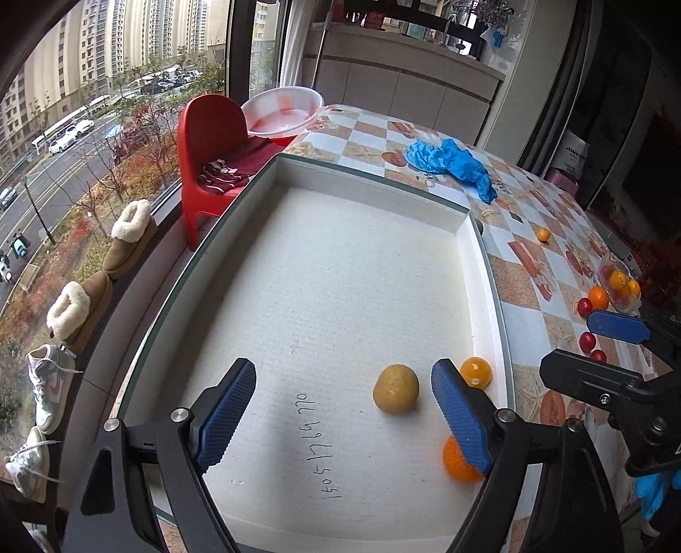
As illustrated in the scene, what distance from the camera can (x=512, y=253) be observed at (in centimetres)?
27.2

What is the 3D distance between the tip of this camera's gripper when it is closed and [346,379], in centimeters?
2.7

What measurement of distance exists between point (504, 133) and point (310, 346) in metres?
1.669

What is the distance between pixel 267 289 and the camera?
177mm

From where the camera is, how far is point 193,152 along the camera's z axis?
1.986 feet

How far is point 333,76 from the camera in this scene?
1146mm

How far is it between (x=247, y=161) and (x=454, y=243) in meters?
0.755

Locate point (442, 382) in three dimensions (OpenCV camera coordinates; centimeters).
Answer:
(4.2, 3.9, 10.1)

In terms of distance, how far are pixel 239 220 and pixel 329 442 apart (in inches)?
6.72

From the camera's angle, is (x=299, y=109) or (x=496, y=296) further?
(x=299, y=109)

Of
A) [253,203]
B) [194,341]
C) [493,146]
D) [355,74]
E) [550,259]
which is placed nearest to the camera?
[194,341]

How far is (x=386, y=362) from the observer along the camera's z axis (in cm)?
16.2

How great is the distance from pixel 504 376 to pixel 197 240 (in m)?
0.968

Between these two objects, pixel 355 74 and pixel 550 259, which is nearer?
pixel 550 259

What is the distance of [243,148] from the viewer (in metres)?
0.791

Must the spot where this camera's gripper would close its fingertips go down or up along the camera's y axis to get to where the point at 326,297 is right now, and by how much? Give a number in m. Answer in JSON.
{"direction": "up", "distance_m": 0.030}

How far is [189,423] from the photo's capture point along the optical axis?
6.4 cm

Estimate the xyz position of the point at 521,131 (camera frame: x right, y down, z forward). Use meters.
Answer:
(1.053, -0.942, 1.070)

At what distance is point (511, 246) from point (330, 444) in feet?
1.002

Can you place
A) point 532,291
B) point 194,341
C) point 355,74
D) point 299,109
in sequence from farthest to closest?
point 355,74 → point 299,109 → point 532,291 → point 194,341

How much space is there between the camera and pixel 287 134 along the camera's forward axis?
2.905ft

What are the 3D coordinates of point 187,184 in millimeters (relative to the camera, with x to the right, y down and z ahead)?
(-483, -331, 664)

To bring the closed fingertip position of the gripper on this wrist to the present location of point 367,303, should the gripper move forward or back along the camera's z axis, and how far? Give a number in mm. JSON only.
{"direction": "forward", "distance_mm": 56}

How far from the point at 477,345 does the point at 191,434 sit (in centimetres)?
19.0

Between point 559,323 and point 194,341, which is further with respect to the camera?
point 559,323

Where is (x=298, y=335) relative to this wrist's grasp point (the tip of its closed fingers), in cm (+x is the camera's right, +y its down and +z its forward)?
(-2.8, -0.7, 3.1)

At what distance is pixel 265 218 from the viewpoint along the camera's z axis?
219 mm
